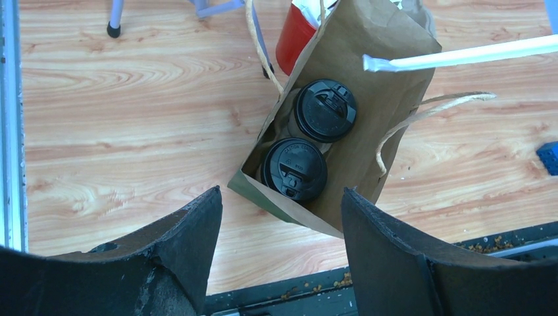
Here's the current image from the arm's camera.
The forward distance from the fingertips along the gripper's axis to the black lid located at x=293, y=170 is 0.14 m.
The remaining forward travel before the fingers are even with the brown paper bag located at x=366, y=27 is 0.22 m.
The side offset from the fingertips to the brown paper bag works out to 0.09 m right.
